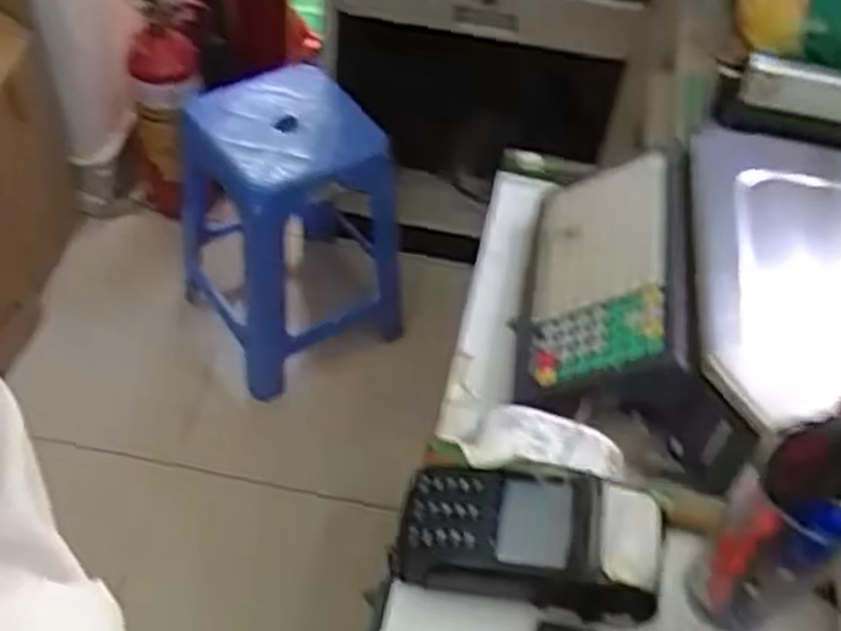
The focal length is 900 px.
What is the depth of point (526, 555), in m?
0.53
